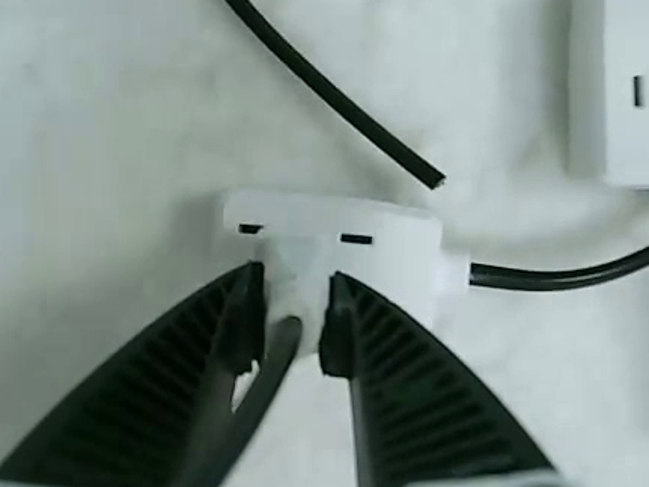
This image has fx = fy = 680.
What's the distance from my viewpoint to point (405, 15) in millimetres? approximately 169 mm
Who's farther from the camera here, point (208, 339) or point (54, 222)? point (54, 222)
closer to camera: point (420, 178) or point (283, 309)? point (283, 309)
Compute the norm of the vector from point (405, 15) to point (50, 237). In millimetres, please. approximately 106 mm
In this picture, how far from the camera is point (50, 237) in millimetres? approximately 172 mm
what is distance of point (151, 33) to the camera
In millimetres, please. approximately 172 mm
